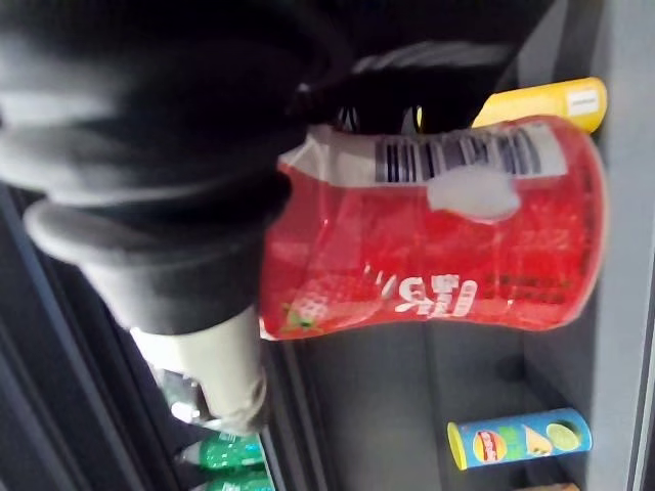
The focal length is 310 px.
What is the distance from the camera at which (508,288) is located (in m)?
0.09

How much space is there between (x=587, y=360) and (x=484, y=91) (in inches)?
17.64

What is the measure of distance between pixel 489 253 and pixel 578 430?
0.48 m

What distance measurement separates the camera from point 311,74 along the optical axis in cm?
6.0

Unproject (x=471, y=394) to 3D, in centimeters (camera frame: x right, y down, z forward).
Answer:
(28.2, 25.3, 57.8)

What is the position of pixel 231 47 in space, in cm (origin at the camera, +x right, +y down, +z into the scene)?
(-1.3, -3.1, 4.5)

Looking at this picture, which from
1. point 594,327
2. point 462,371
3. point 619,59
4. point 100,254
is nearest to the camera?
point 100,254

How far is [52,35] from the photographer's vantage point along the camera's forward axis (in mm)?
35

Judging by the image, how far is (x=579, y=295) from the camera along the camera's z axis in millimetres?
87

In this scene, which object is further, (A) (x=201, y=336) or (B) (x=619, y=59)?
(B) (x=619, y=59)

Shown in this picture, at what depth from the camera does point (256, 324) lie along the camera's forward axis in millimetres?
80

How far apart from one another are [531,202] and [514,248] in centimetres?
1.3

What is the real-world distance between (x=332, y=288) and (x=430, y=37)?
6.3 centimetres

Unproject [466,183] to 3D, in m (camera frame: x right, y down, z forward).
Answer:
(0.040, -0.021, 0.085)

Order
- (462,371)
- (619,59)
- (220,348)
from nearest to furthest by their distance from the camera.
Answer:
(220,348) → (619,59) → (462,371)

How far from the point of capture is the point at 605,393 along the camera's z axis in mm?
356

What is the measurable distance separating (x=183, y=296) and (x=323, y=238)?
0.04m

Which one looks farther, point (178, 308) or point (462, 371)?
point (462, 371)

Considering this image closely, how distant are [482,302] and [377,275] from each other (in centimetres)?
3.3

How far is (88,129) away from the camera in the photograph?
4.4cm

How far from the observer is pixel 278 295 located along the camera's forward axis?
89 millimetres

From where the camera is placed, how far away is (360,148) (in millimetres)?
88

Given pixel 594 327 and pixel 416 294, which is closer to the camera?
pixel 416 294
